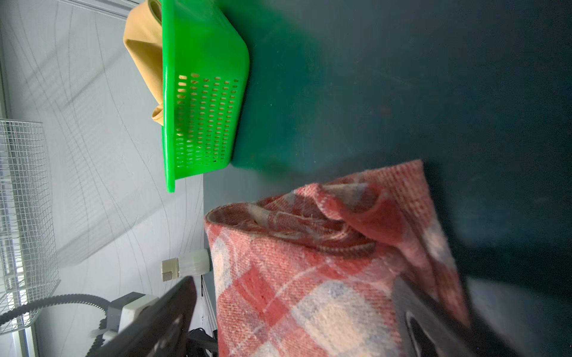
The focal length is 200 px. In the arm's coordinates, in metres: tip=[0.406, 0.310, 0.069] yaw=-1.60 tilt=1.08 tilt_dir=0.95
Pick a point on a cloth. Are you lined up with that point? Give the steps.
Cloth: at (310, 250)
Going straight down, the gripper lands at: (330, 274)
Error right in the image ≈ -0.012 m
Error up in the image ≈ 0.010 m
Image right, in the arm's axes = (cos(yaw), sin(yaw)) = (cos(-1.60), sin(-1.60)) = (-0.029, -1.000)
Image up, in the arm's axes = (-sin(yaw), cos(yaw)) = (1.000, -0.029)
Move = error right × image right + error up × image up = -0.012 × (-0.029, -1.000) + 0.010 × (1.000, -0.029) = (0.010, 0.012) m
New position = tip + move = (0.406, 0.310) + (0.010, 0.012) = (0.416, 0.322) m
Length of the move = √(0.010² + 0.012²) = 0.016 m
Lined up (within 0.02 m)? 0.016 < 0.02, so yes
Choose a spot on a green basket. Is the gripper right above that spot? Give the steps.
Green basket: at (205, 51)
Going straight down, the gripper lands at: (330, 274)
Error right in the image ≈ -0.151 m
Error up in the image ≈ 0.183 m
Image right, in the arm's axes = (cos(yaw), sin(yaw)) = (cos(-1.60), sin(-1.60)) = (-0.029, -1.000)
Image up, in the arm's axes = (-sin(yaw), cos(yaw)) = (1.000, -0.029)
Move = error right × image right + error up × image up = -0.151 × (-0.029, -1.000) + 0.183 × (1.000, -0.029) = (0.187, 0.146) m
New position = tip + move = (0.406, 0.310) + (0.187, 0.146) = (0.593, 0.456) m
Length of the move = √(0.187² + 0.146²) = 0.237 m
Lined up (within 0.02 m)? 0.237 ≥ 0.02, so no
